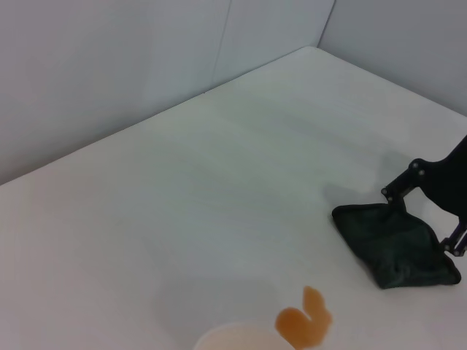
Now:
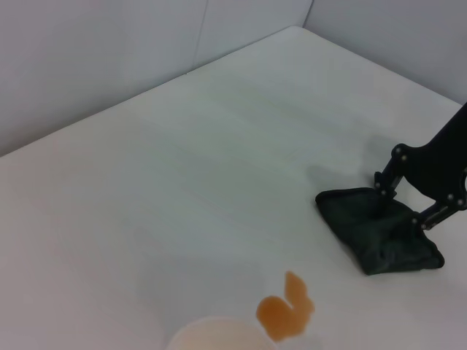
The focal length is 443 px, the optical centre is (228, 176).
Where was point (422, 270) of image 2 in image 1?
[438, 285]
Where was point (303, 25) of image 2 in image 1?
[318, 45]
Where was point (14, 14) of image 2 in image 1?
[49, 39]
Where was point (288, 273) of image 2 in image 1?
[306, 288]
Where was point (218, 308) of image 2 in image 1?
[238, 318]
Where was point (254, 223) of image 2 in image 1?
[271, 237]
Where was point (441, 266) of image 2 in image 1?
[458, 282]
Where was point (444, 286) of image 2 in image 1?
[459, 300]
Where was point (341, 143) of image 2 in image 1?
[355, 159]
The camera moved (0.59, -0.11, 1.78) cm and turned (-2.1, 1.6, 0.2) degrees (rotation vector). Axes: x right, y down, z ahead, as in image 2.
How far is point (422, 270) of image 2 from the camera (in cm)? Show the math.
Match in image 1: (438, 285)
Lens distortion: small
Corrected for the turn = (438, 285) rotated by (2.1, -1.6, -0.2) degrees = (422, 266)
Shift in y = 266 − 270 = -4 px, too small to triangulate
Depth ≈ 46.1 cm
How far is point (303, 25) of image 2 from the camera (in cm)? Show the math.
Match in image 1: (318, 45)
Lens distortion: small
Corrected for the turn = (318, 45) rotated by (2.1, -1.6, -0.2) degrees = (306, 28)
Shift in x = 306 − 303 = 3 px, too small to triangulate
Depth ≈ 94.7 cm
